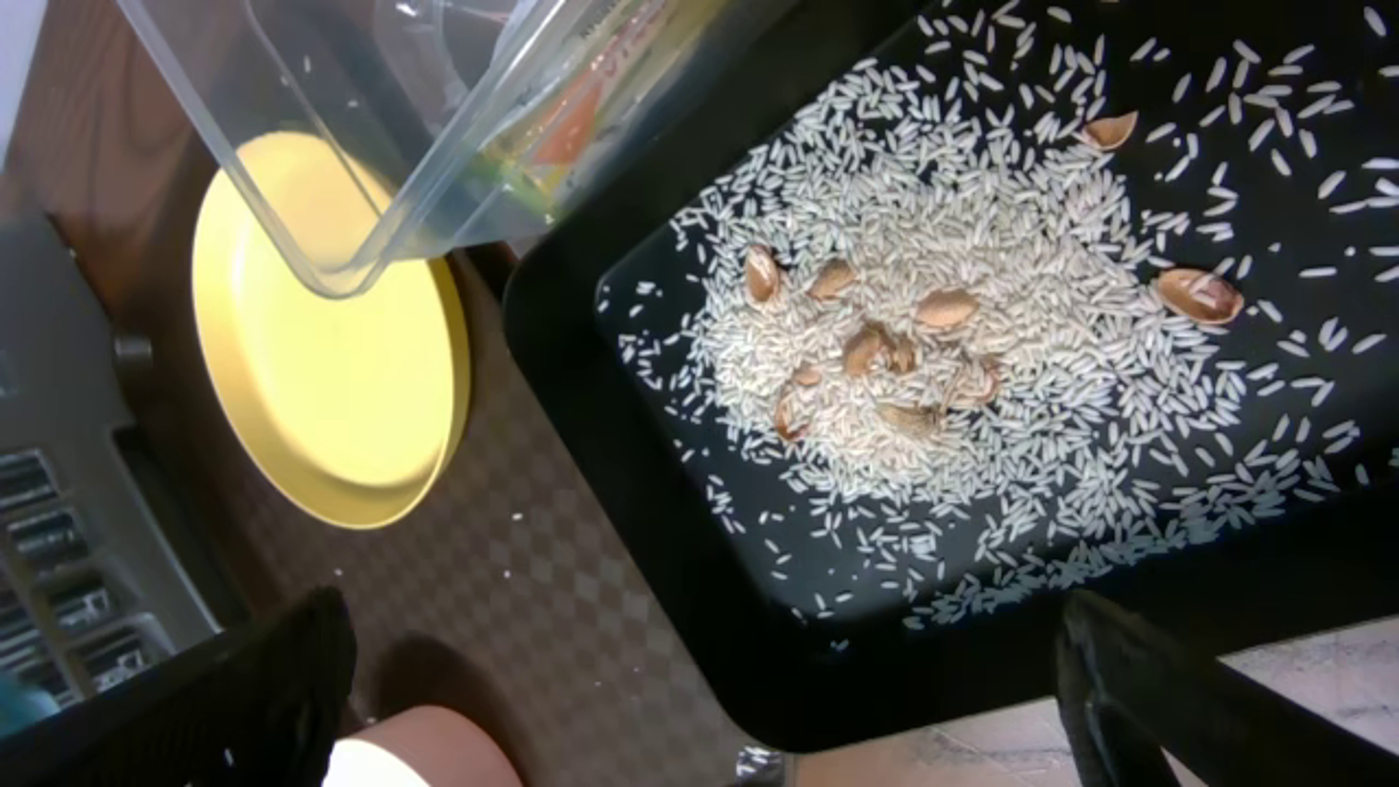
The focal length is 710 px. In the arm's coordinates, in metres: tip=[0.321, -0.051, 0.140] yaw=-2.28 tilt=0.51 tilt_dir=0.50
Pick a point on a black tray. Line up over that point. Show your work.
Black tray: pixel (1290, 578)
Where the gripper would land: (911, 398)
Offset right in the picture ≈ 0.097 m
Offset up in the picture ≈ -0.032 m
Picture right, in the arm's axes = (cos(yaw), sin(yaw)) = (cos(-2.28), sin(-2.28)) = (-0.651, -0.759)
Picture up, in the arm's axes = (-sin(yaw), cos(yaw)) = (0.759, -0.651)
Move = offset right · picture right + offset up · picture up = 0.097 · (-0.651, -0.759) + (-0.032) · (0.759, -0.651) = (-0.087, -0.053) m
New position = tip + move = (0.321, -0.051) + (-0.087, -0.053) = (0.234, -0.104) m
Distance to move = √((-0.087)² + (-0.053)²) = 0.102 m
Lined up already (within 0.02 m)? 0.102 ≥ 0.02, so no
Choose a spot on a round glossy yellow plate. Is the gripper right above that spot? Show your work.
Round glossy yellow plate: pixel (342, 372)
Where the gripper would land: (911, 398)
Offset right in the picture ≈ -0.275 m
Offset up in the picture ≈ -0.023 m (measured parallel to the ground, though from here the point appears above the landing spot)
Picture right, in the arm's axes = (cos(yaw), sin(yaw)) = (cos(-2.28), sin(-2.28)) = (-0.651, -0.759)
Picture up, in the arm's axes = (-sin(yaw), cos(yaw)) = (0.759, -0.651)
Move = offset right · picture right + offset up · picture up = -0.275 · (-0.651, -0.759) + (-0.023) · (0.759, -0.651) = (0.162, 0.224) m
New position = tip + move = (0.321, -0.051) + (0.162, 0.224) = (0.483, 0.173) m
Distance to move = √(0.162² + 0.224²) = 0.276 m
Lined up (within 0.02 m)? 0.276 ≥ 0.02, so no
